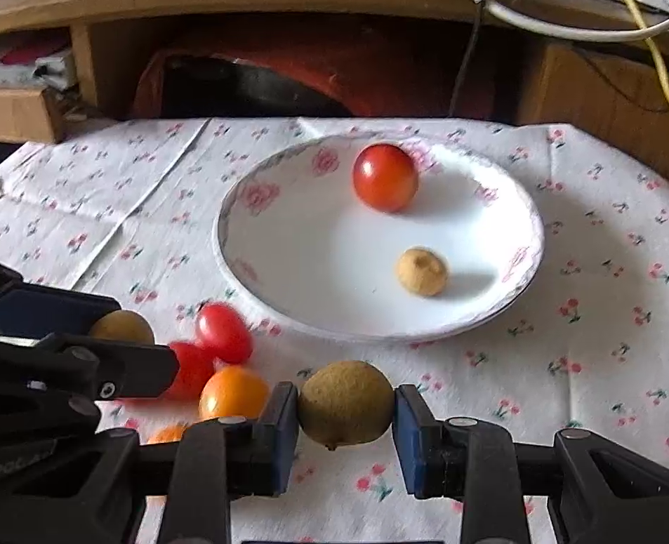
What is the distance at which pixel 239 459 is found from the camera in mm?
94

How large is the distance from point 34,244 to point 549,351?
0.340m

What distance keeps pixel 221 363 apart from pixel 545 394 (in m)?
0.159

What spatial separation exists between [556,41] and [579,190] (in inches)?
4.56

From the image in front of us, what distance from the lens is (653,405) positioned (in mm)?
226

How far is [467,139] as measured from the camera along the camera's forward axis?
0.372 metres

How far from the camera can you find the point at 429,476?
9.6 centimetres

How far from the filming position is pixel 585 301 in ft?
0.917

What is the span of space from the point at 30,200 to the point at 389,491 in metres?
0.348

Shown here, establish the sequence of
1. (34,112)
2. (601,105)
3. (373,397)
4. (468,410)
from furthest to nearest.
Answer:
(34,112), (601,105), (468,410), (373,397)

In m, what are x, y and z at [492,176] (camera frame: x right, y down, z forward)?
(0.100, -0.061, 0.319)

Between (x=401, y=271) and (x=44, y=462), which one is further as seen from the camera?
(x=401, y=271)

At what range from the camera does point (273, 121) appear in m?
0.429

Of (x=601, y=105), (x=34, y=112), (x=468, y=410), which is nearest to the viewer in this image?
(x=468, y=410)

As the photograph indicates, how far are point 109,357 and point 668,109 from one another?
0.394 meters

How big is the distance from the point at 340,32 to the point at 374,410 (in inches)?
16.81

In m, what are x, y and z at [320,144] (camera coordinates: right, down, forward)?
(-0.010, -0.087, 0.350)

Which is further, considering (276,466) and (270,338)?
(270,338)

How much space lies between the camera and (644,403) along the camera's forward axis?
227 millimetres

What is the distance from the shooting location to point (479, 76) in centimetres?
52.9

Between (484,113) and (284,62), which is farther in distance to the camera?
(484,113)

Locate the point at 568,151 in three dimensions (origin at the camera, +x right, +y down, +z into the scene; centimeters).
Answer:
(17.2, -8.9, 35.1)

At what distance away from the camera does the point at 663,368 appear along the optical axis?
241 millimetres
